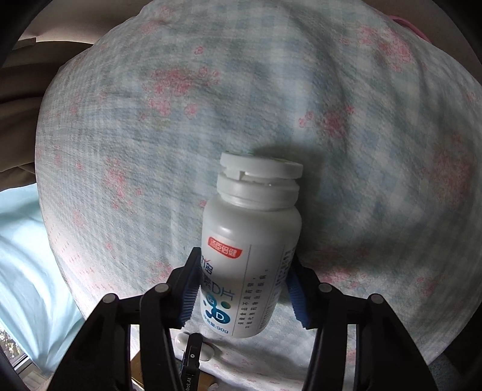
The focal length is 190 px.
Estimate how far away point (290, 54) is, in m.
0.070
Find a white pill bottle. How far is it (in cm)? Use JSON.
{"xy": [251, 250], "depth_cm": 7.3}
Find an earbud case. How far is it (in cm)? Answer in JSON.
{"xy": [206, 352], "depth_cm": 18.3}
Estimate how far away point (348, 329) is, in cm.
11.4
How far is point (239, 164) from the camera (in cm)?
7.3
